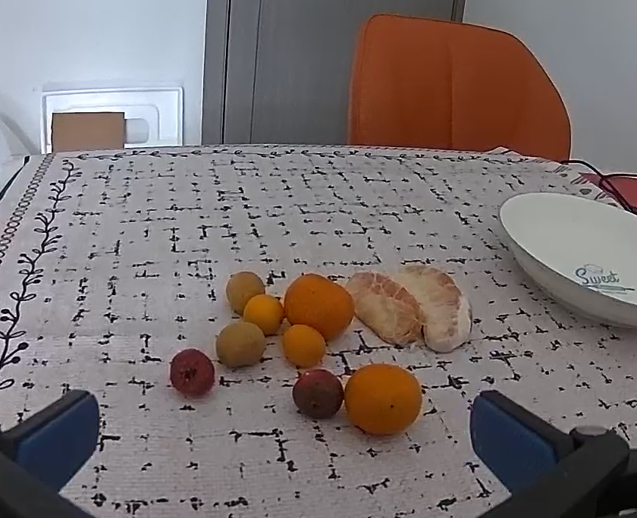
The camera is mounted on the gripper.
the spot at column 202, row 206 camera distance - 50 centimeters
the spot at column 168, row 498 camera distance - 23 centimeters
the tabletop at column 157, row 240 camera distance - 43 centimeters
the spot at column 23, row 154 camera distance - 156 centimeters
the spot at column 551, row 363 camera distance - 35 centimeters
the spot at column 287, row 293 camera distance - 34 centimeters
